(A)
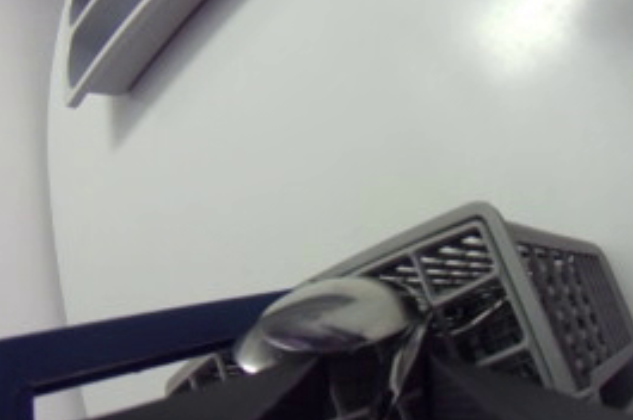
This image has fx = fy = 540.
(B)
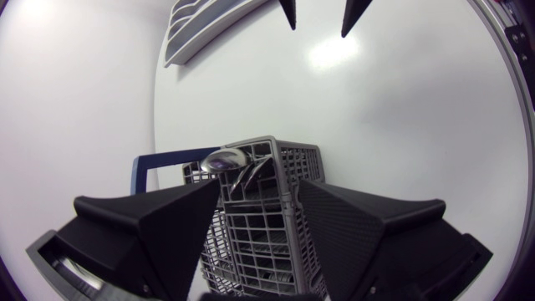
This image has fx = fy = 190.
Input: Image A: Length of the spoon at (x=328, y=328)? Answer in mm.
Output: 36
